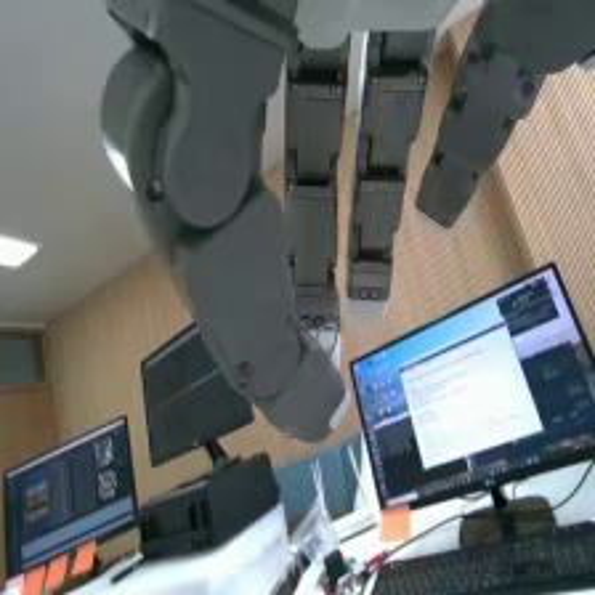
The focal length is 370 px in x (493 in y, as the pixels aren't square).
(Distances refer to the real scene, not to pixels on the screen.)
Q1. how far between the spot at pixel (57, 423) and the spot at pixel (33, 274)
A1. 4.6 feet

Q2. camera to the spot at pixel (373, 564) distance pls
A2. 3.0 feet

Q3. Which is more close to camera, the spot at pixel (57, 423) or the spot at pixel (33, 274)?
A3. the spot at pixel (33, 274)

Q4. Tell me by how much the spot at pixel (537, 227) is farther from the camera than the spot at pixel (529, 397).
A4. 4.4 feet

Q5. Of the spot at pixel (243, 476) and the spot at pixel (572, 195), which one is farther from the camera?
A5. the spot at pixel (572, 195)

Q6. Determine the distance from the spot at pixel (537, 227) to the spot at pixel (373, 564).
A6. 6.4 feet

